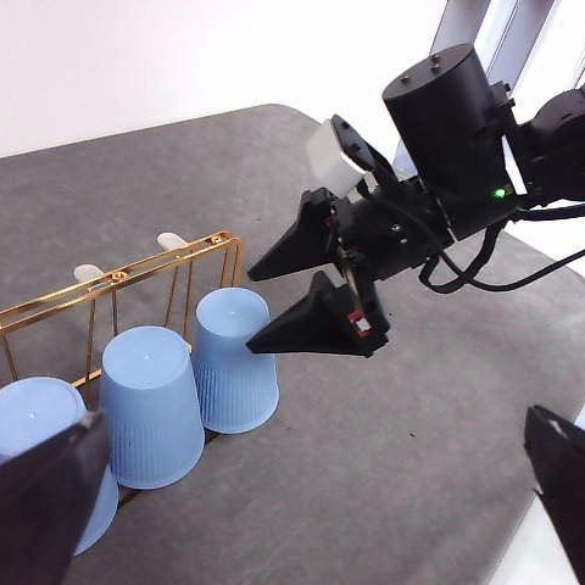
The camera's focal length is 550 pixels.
Input: gap between jaw tips and the cup @ (234, 377)?
(A) 8 in (B) 13 in
Output: B
